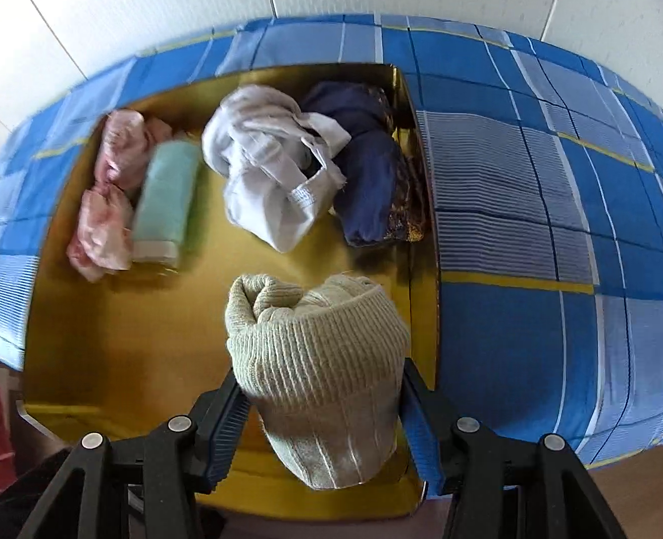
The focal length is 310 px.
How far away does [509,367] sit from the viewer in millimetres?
161

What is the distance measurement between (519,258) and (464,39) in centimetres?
28.8

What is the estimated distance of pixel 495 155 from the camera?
213 mm

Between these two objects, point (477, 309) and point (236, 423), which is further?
point (477, 309)

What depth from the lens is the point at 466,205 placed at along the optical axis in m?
0.199

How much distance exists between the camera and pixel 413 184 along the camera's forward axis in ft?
0.517

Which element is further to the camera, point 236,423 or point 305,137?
point 305,137

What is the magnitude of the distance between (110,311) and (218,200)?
12.7 centimetres

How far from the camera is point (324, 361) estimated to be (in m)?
0.085

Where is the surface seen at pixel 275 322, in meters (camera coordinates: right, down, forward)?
(-0.016, 0.016, 0.090)

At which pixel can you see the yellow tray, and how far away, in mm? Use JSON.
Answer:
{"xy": [128, 348], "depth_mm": 191}

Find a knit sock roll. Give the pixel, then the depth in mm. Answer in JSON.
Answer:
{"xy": [317, 363], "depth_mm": 85}

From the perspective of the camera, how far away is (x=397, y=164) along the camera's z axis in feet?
0.522

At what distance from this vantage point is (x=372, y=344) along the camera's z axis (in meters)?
0.090

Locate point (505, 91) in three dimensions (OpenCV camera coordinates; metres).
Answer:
(0.177, -0.182, 0.241)

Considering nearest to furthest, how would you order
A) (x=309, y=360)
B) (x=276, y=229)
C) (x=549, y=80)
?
(x=309, y=360), (x=276, y=229), (x=549, y=80)

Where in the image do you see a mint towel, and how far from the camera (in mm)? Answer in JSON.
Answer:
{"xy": [168, 196], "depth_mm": 198}

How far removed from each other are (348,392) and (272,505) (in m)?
0.084

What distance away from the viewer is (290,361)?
0.283 feet

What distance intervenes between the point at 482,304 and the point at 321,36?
326 mm
